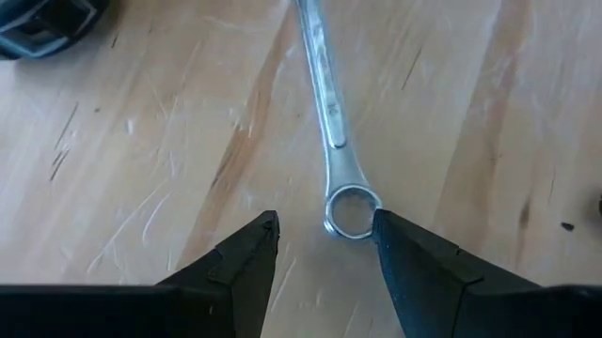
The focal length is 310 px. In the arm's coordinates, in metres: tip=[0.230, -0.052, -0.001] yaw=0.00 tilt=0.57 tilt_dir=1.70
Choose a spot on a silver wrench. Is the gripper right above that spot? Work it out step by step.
Silver wrench: pixel (348, 187)
Spot straight below the gripper: (331, 225)
Offset right in the image ≈ 0.007 m
Offset up in the image ≈ 0.015 m
Image right, in the arm's axes = (cos(yaw), sin(yaw)) = (cos(0.00), sin(0.00)) = (1.000, 0.000)
Image up, in the arm's axes = (-sin(yaw), cos(yaw)) = (0.000, 1.000)
Move = offset right · image right + offset up · image up = 0.007 · (1.000, 0.000) + 0.015 · (0.000, 1.000) = (0.007, 0.015) m
Target = tip + move = (0.230, -0.052) + (0.007, 0.015) = (0.237, -0.037) m
Distance to move = √(0.007² + 0.015²) = 0.017 m
Lined up (within 0.02 m)? 0.017 < 0.02, so yes
